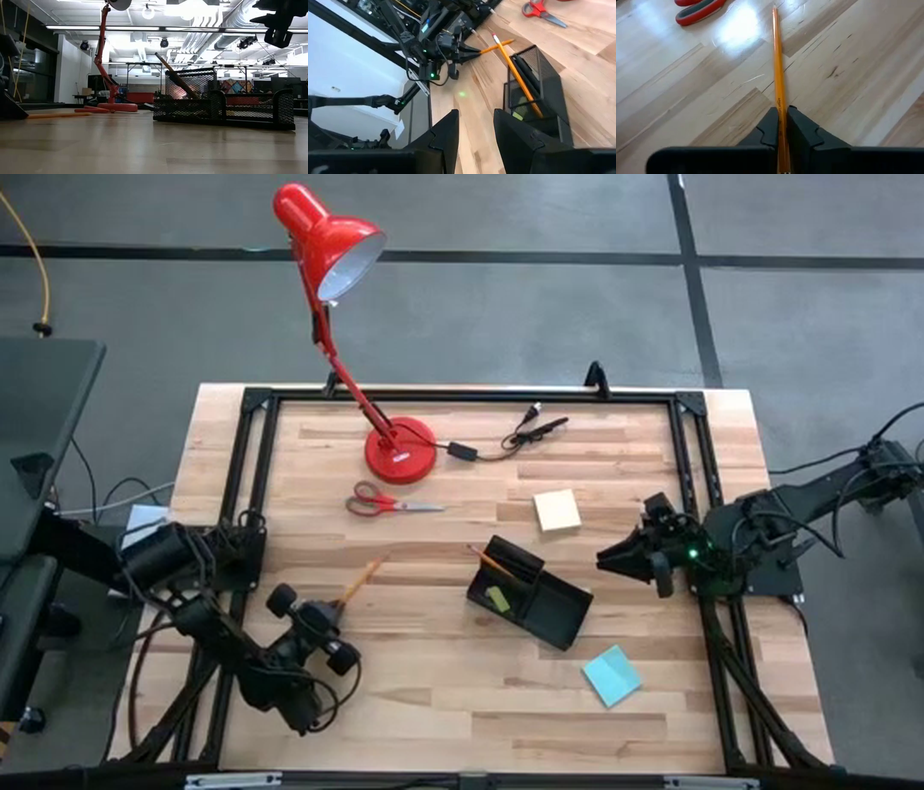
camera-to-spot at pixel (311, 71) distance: 263.3 cm.
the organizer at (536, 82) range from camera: 25.7 cm.
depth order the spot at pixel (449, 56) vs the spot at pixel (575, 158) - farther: The spot at pixel (449, 56).
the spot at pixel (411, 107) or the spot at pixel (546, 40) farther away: The spot at pixel (411, 107).
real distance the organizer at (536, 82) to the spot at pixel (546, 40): 18.7 cm.
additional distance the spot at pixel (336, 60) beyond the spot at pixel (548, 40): 246.8 cm.
